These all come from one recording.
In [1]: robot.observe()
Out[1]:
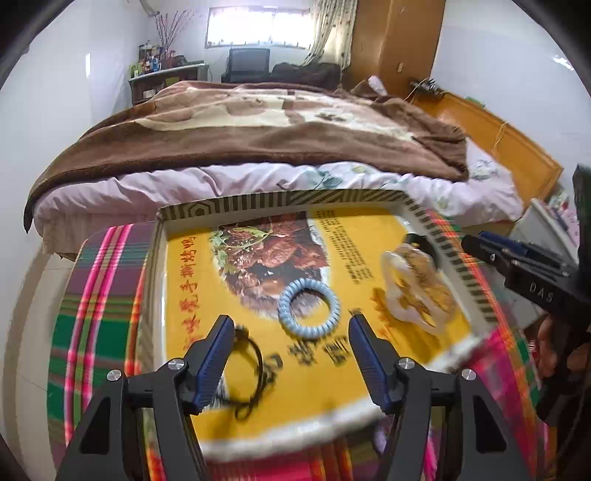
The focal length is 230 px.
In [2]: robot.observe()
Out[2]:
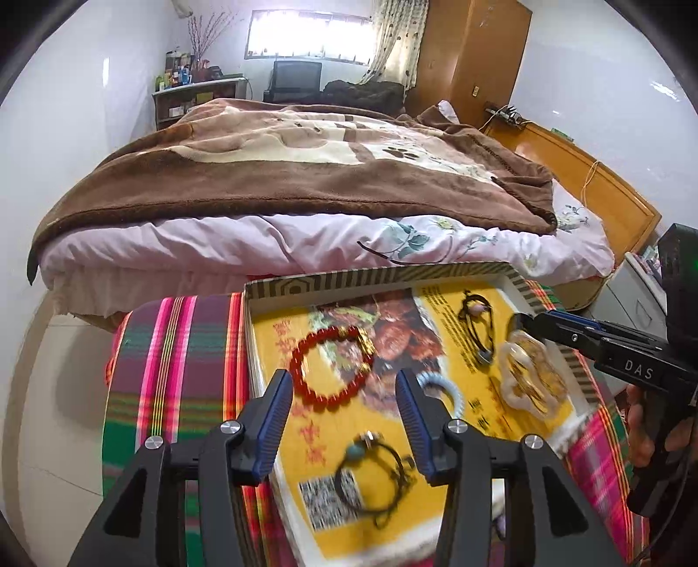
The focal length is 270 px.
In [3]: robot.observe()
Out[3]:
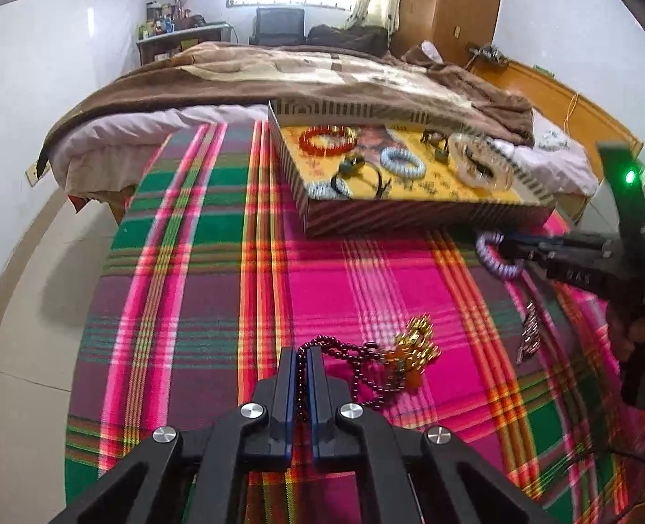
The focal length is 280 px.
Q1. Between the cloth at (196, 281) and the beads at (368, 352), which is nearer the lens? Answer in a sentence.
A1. It looks like the beads is nearer.

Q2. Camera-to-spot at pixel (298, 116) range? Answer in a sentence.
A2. It's roughly 13 inches from the lens.

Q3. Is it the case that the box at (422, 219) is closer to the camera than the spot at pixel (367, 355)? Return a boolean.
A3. false

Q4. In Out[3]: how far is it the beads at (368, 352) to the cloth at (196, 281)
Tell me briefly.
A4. Just about 4 inches.

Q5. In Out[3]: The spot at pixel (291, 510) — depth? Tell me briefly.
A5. Roughly 3 inches from the viewpoint.

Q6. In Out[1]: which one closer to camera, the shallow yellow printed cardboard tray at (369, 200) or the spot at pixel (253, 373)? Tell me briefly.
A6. the spot at pixel (253, 373)

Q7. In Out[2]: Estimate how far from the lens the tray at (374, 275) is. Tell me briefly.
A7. Around 10 inches.

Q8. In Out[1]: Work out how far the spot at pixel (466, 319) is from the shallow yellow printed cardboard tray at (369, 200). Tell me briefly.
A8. Close to 8 inches.

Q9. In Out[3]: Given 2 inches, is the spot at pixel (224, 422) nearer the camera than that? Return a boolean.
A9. false

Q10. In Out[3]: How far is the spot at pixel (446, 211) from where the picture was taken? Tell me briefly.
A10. Estimated at 9 inches.

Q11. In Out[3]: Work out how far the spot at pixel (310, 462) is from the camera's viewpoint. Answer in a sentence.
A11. That's 4 inches.

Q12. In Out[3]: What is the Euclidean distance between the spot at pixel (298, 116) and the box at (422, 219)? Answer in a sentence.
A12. They're about 9 inches apart.

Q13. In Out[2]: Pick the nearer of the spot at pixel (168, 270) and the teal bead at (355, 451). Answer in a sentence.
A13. The teal bead at (355, 451) is the nearer one.

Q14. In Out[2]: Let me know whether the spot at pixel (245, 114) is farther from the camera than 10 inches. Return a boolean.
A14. true

